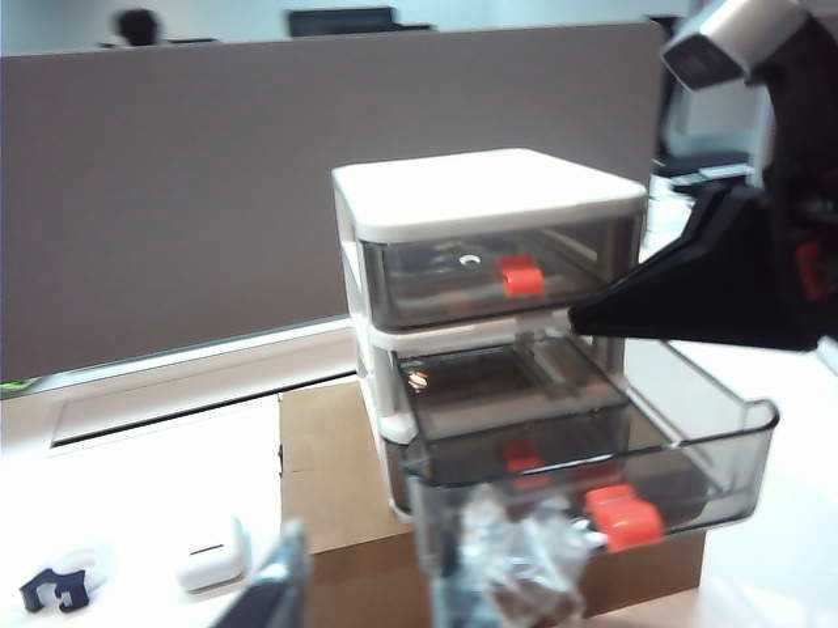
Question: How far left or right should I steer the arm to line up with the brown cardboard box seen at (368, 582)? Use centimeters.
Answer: 2.5 centimeters left.

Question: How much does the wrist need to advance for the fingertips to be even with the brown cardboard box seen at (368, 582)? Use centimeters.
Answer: About 14.2 centimeters.

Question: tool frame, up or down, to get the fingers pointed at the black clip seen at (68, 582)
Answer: Down.

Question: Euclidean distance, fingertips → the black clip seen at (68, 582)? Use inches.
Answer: About 15.5 inches.

